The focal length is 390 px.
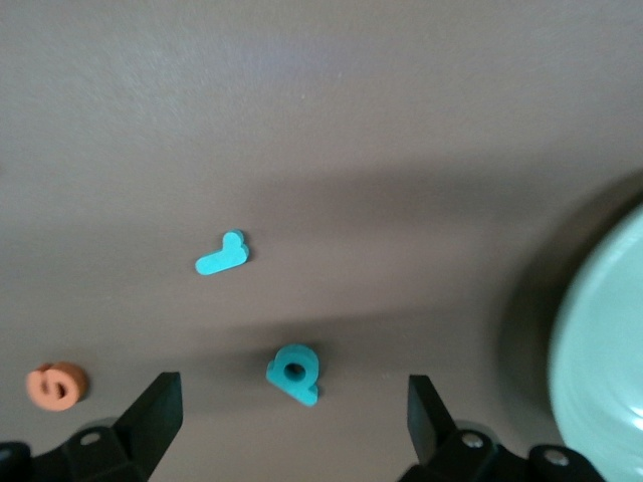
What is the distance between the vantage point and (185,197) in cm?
18.7

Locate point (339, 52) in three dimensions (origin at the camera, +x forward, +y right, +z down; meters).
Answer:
(0.171, 0.007, -0.084)

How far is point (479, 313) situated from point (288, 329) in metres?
0.10

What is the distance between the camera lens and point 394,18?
0.17 m

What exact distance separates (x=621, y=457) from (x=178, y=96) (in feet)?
0.97

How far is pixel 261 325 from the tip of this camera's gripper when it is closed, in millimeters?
49

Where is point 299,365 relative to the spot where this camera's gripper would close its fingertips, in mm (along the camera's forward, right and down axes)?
(45, -2, 6)

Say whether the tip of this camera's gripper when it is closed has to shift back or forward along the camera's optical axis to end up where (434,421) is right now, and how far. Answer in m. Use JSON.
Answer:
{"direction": "back", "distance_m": 0.048}

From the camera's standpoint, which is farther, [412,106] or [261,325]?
[261,325]

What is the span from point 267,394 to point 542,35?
0.22 meters

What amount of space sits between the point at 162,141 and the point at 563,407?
0.23m

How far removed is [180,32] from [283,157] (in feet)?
0.23

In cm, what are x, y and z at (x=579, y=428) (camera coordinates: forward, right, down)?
(20.4, 13.5, 9.9)

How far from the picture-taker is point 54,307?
0.661ft

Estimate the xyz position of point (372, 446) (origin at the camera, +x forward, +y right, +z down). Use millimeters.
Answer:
(224, 28, 118)

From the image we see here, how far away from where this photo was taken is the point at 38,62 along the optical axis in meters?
0.17

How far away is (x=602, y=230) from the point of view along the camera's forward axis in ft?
0.62

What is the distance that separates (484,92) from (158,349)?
0.681 feet

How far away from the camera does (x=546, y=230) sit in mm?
190

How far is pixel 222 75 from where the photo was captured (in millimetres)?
173

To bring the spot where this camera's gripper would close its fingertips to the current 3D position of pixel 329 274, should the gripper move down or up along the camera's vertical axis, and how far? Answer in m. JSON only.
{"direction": "up", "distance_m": 0.044}

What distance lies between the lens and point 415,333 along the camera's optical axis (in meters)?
0.20

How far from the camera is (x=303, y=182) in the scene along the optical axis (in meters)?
0.18

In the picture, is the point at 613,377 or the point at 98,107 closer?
the point at 98,107
